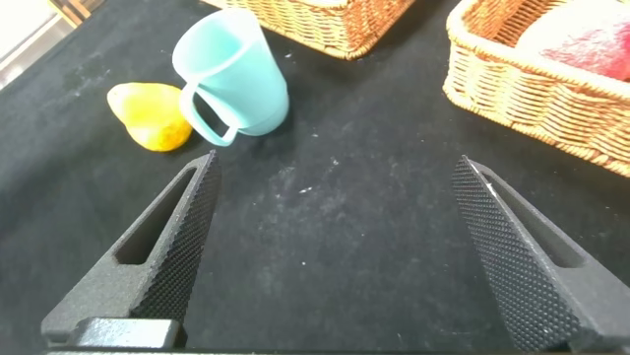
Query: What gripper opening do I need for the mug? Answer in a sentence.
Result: I'd estimate 0.088m.
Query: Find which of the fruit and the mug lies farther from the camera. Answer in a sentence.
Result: I'd go with the fruit.
